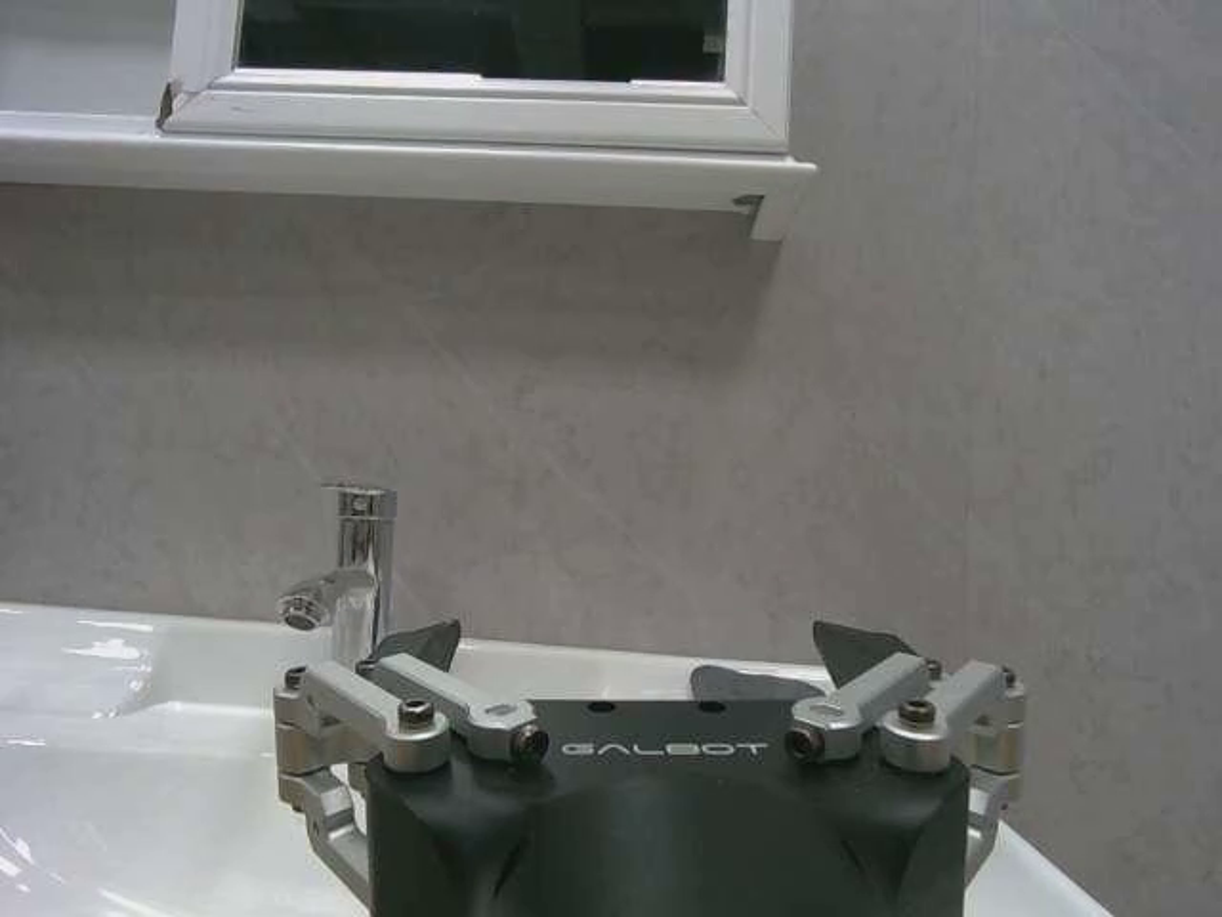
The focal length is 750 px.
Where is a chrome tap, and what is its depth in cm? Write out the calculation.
Location: (350, 597)
Endpoints: (330, 626), (389, 489)
Size in the image = √((389 − 330)² + (626 − 489)²) = 149 px
Real size ≈ 11.7 cm
Distance = focal length × real size ÷ size in the image = 750 × 11.7 ÷ 149 = 58.9 cm
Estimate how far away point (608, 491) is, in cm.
64.6
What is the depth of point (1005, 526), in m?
0.626
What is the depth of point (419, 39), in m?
0.593
